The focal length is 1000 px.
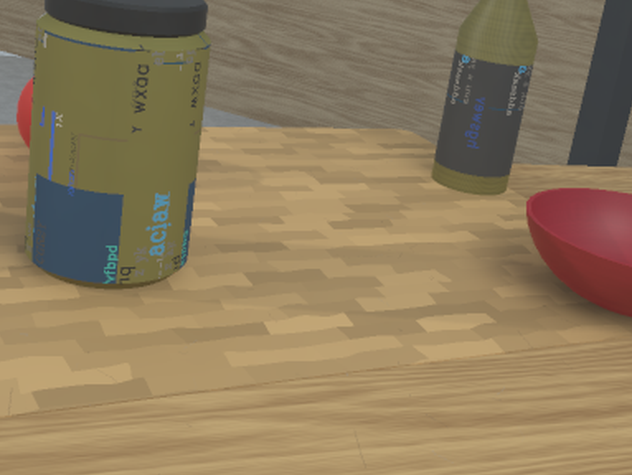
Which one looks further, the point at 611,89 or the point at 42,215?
the point at 611,89

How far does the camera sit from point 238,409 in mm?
435

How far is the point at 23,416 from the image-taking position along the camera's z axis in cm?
41.0

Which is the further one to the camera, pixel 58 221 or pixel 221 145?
pixel 221 145

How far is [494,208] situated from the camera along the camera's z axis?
2.433ft

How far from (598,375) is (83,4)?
0.316m

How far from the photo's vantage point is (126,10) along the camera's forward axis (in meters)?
0.470

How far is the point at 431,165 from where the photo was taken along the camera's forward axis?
0.824 metres

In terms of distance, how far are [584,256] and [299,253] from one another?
0.557 feet

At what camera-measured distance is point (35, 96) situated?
0.503 metres

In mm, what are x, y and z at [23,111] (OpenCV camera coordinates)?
(-191, -83, 661)

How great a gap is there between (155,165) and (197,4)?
84 mm

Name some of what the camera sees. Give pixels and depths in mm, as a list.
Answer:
- jar (114,131): 487 mm
- bottle (487,88): 737 mm

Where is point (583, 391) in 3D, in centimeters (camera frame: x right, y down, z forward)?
(13.3, 7.7, 49.3)

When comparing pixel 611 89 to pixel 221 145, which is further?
pixel 611 89

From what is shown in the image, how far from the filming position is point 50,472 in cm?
37.8

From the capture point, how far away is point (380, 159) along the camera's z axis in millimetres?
820

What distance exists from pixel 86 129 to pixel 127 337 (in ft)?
0.336
